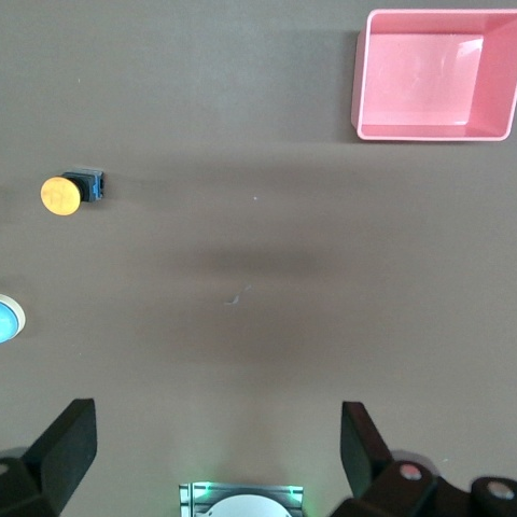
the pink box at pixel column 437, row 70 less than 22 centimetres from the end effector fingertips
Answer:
nope
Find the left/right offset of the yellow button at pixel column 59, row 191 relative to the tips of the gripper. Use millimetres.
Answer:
Estimate: 177 millimetres left.
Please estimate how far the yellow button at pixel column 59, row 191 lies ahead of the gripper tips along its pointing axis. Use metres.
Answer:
0.266 metres.
